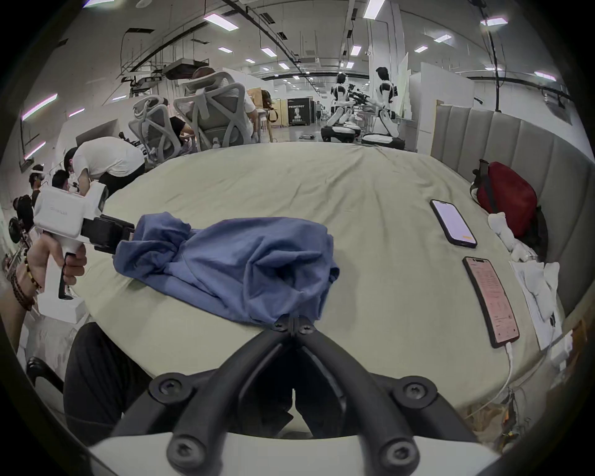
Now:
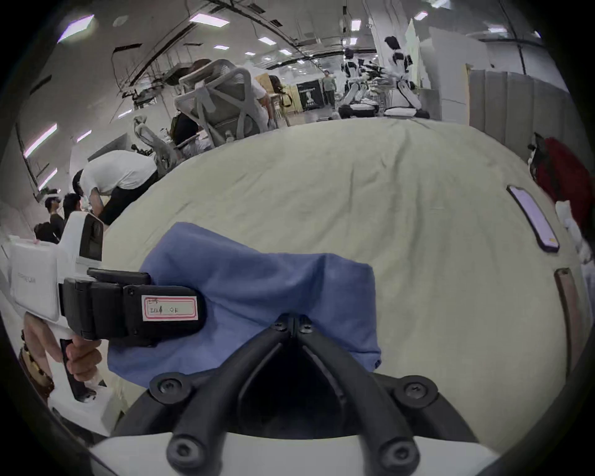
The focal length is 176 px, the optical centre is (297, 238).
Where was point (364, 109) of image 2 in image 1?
[344, 132]
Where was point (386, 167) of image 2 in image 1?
[326, 184]
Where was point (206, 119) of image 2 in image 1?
[198, 124]
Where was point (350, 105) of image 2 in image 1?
[333, 127]
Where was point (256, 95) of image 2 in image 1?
[246, 109]
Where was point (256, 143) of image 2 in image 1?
[238, 153]
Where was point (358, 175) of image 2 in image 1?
[303, 187]
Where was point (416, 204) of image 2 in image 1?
[335, 207]
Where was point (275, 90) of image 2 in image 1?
[264, 105]
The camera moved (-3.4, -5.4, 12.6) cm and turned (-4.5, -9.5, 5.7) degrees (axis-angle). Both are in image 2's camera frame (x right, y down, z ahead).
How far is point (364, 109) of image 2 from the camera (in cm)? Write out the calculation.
Same point in image 1: (344, 132)
Lens distortion: too large to triangulate
Estimated depth ~ 253.3 cm
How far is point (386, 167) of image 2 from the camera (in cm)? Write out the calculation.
Same point in image 1: (326, 184)
Lens distortion: too large to triangulate
Estimated depth ~ 28.4 cm
